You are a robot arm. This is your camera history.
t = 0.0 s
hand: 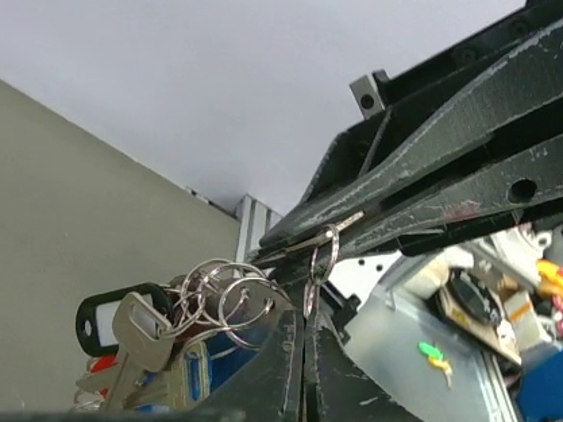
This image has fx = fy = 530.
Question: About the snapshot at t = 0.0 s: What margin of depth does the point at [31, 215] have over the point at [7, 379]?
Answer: 13.6 cm

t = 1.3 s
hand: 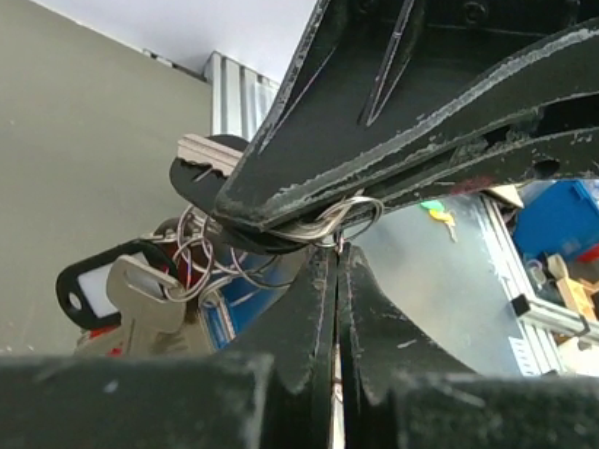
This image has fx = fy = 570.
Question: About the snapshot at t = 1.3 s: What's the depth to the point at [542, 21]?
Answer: 13.4 cm

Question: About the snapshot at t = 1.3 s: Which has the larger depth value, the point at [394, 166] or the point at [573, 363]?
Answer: The point at [573, 363]

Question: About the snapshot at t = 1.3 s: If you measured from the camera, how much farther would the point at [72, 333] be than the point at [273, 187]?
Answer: 32.0 cm

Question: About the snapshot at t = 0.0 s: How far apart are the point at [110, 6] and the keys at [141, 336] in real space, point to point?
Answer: 61.9 cm

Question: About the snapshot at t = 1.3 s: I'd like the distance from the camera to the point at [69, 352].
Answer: 43.6 cm

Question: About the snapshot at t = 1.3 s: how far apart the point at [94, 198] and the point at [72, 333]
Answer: 13.7 cm

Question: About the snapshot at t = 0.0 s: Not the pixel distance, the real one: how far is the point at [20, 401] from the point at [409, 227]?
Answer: 38.6 cm

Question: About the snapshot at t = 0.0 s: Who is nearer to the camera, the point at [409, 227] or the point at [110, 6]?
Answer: The point at [409, 227]

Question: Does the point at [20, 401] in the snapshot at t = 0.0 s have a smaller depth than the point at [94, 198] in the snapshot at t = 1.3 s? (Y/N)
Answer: Y

